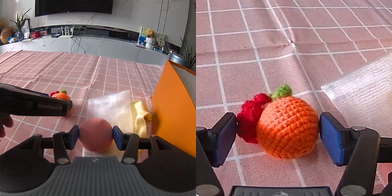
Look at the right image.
- For this image, determine the depth of the point at 389,33. A rough figure will do. Spell it out.
- Thirty-one centimetres.
- Depth estimate for the point at 198,50, please. A rough figure will do. Spell it out.
- Twenty-three centimetres.
- which is deeper the crocheted orange at 288,127 or the point at 375,7
- The point at 375,7.
